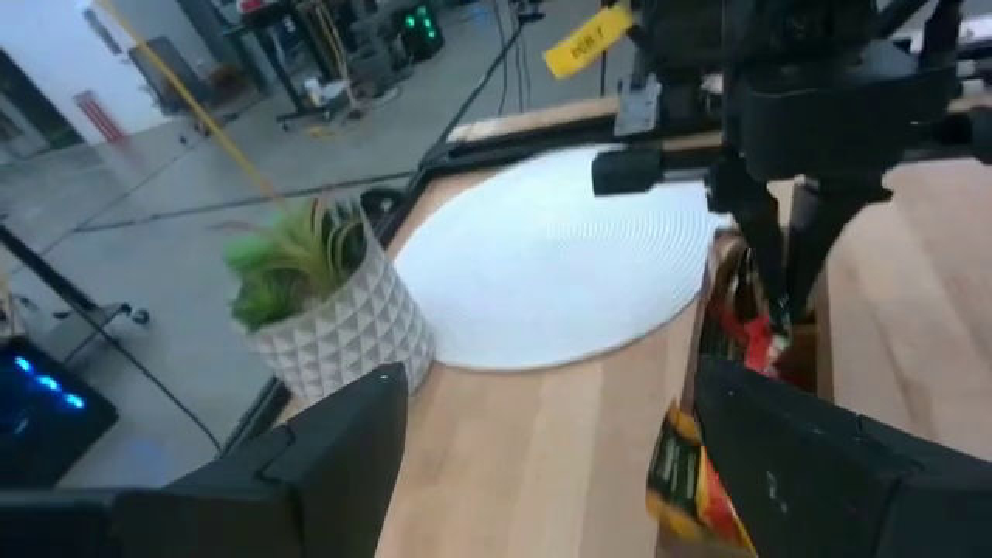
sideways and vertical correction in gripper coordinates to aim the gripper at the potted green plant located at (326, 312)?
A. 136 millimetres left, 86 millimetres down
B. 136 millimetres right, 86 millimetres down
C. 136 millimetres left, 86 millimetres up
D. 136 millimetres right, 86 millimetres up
A.
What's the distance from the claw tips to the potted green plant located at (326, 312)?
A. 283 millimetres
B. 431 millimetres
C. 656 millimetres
A.
